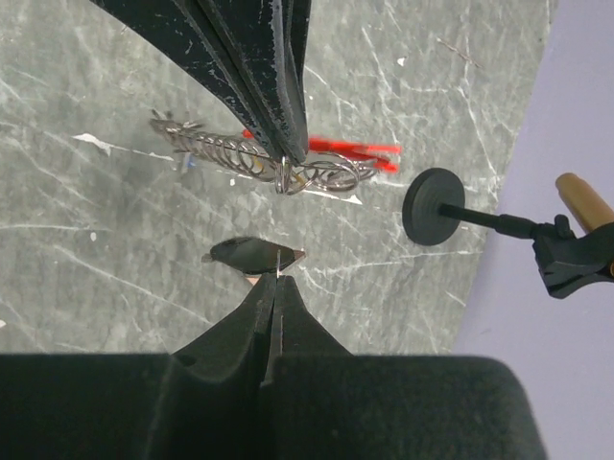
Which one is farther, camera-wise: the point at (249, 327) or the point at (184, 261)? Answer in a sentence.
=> Between the point at (249, 327) and the point at (184, 261), the greater distance from the camera belongs to the point at (184, 261).
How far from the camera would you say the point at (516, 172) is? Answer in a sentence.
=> The camera is separated from the point at (516, 172) by 66.2 cm.
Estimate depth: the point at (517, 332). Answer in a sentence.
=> The photo places the point at (517, 332) at a depth of 62.7 cm.
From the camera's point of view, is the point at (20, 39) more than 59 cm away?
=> no
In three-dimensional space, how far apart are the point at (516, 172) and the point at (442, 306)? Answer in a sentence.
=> The distance of the point at (516, 172) from the point at (442, 306) is about 23.9 cm.
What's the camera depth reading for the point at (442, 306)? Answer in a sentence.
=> The range from the camera to the point at (442, 306) is 66.4 cm.
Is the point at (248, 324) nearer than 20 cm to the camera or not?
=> yes
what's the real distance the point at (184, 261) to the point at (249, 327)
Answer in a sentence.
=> The straight-line distance between the point at (184, 261) and the point at (249, 327) is 35.2 cm.
